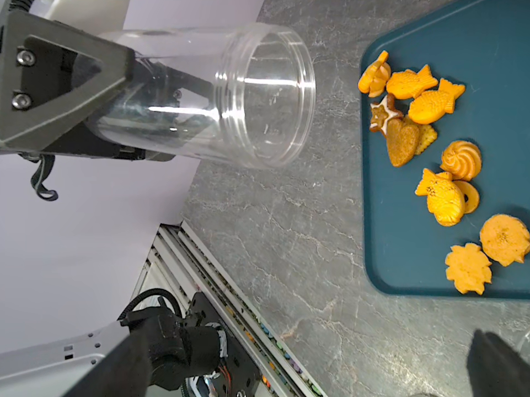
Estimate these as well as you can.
remaining stroke from the jaw tips to the tray @ 520,82 (centimeters): 30.1
tool tip to the cookies @ 445,200 (centimeters): 30.4
required lateral move for the tray @ 520,82: right
